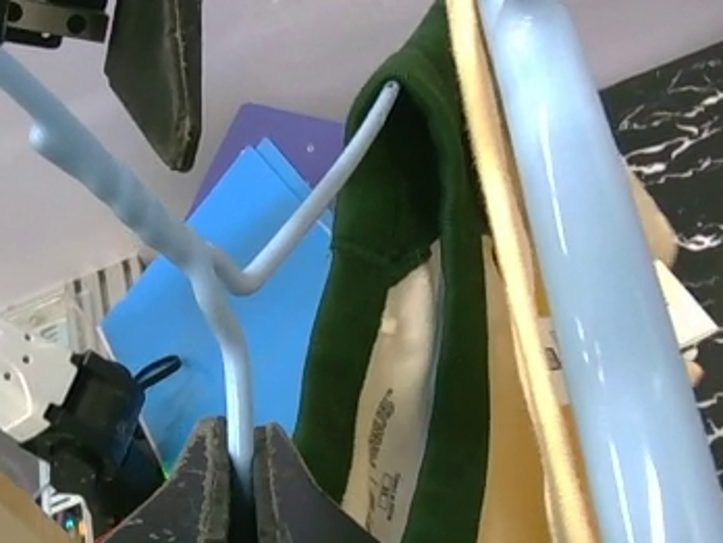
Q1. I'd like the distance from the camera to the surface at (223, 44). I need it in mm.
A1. The depth is 772 millimeters.

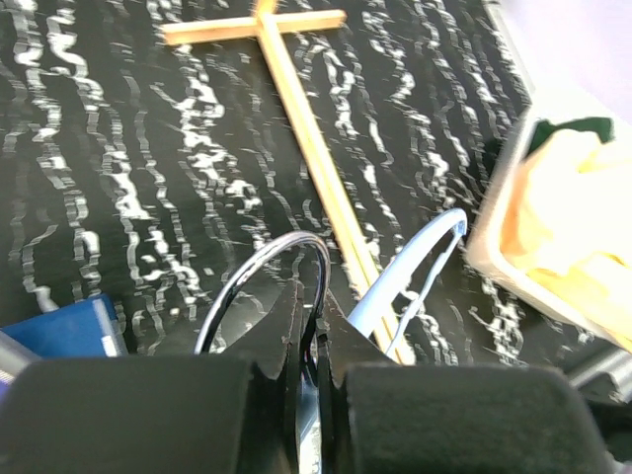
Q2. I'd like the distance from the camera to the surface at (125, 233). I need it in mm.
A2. The depth is 443 millimeters.

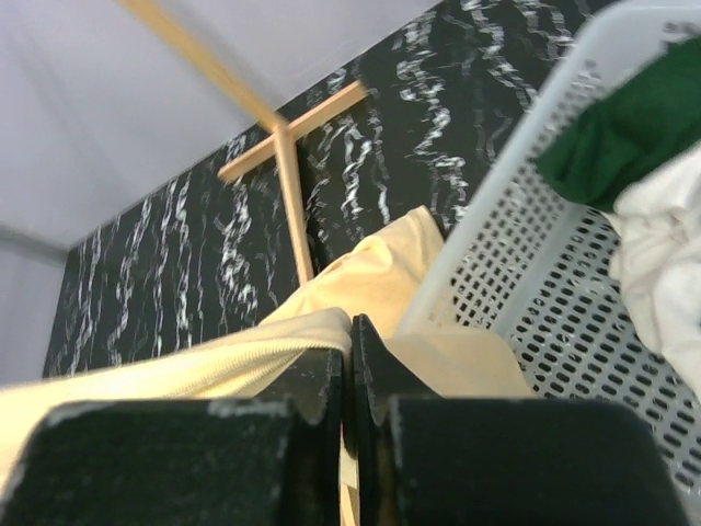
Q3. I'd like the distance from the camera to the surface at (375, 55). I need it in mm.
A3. The depth is 638 millimeters.

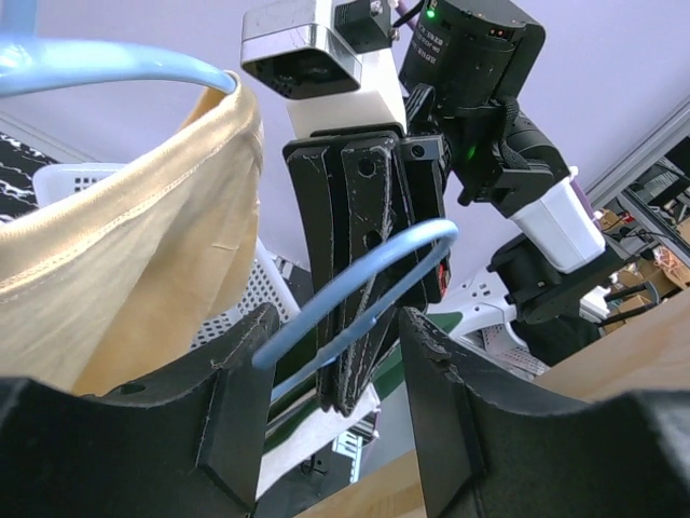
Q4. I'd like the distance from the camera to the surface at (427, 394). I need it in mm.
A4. The depth is 107 millimeters.

